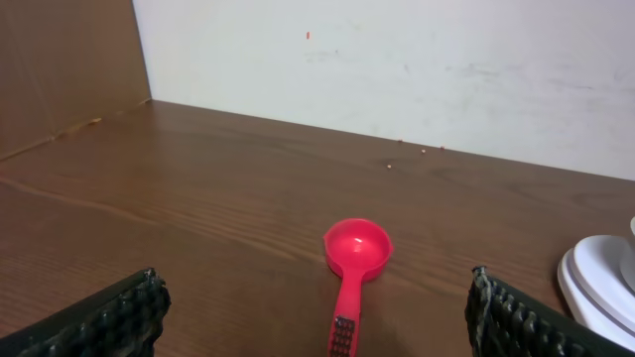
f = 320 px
<question>Is the scale at column 596, row 268 sitting left or right of the fingertips?</question>
<answer>right</answer>
<question>How far away is the red measuring scoop at column 358, row 244 from the hand's fingertips? Measure in inches. Leave out the unit.</question>
<answer>9.3</answer>
<question>Tell me how much farther the gripper must advance to line up with the scale at column 596, row 268. Measure in inches. Leave out the unit.</question>
<answer>6.3</answer>
